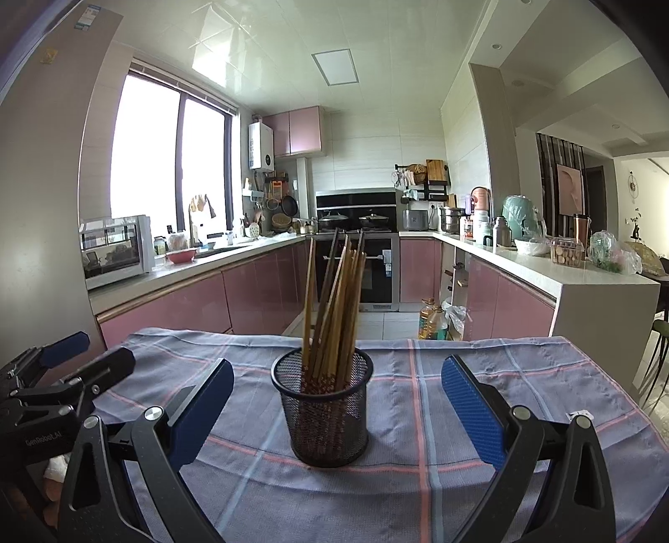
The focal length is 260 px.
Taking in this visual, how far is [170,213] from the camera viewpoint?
1573 millimetres

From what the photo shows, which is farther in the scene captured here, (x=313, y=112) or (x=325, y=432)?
(x=313, y=112)

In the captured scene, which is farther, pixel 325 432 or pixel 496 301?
pixel 496 301

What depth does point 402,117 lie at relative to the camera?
8.110 feet

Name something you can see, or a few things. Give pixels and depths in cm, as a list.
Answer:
- checked cloth [423, 393]: 29.6 cm

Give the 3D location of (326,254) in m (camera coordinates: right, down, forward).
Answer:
(-0.095, -0.346, 2.522)

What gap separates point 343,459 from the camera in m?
0.207

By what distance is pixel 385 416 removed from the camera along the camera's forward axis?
0.267 meters

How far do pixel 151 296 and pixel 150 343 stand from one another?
42.7cm

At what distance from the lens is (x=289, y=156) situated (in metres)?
2.641

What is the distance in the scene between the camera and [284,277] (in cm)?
209.8

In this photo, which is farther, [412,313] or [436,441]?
[412,313]

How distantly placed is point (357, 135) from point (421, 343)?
293.6 cm

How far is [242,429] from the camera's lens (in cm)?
25.5

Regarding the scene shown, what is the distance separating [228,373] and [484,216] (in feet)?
6.130

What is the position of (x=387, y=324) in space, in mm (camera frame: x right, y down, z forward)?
(463, 320, 2275)

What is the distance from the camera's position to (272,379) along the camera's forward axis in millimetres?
198

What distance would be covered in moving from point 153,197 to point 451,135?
2.800 meters
